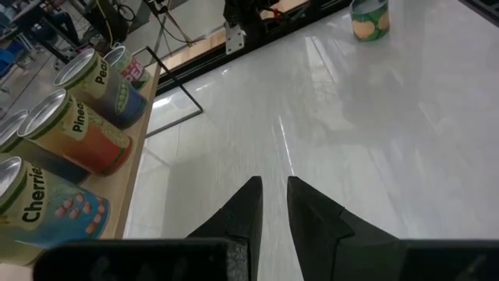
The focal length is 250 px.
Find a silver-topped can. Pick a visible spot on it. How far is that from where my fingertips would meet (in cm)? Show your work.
Where the fingertips would meet: at (275, 187), depth: about 11.0 cm
Silver-topped can: at (120, 58), depth: about 38.5 cm
Forward = object depth - fingertip depth = 38.5 - 11.0 = 27.5 cm
Right of the fingertips: about -21.2 cm
Down from the fingertips: about -14.8 cm
Straight-line distance = sqrt(forward^2 + right^2 + down^2) = sqrt(27.5^2 + (-21.2)^2 + (-14.8)^2) = 37.7 cm
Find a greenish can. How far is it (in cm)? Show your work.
Position in the image: (369, 14)
Opposite edges: (352, 20), (388, 20)
Size in the image = 388 - 352 = 36 px
Real size: about 6.2 cm
Depth = focal length * real size / size in the image = 250 * 6.2 / 36 = 43.1 cm
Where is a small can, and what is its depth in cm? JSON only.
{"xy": [92, 81], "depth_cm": 31.7}
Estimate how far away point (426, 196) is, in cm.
28.7
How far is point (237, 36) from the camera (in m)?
0.650
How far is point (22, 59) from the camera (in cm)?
447.6
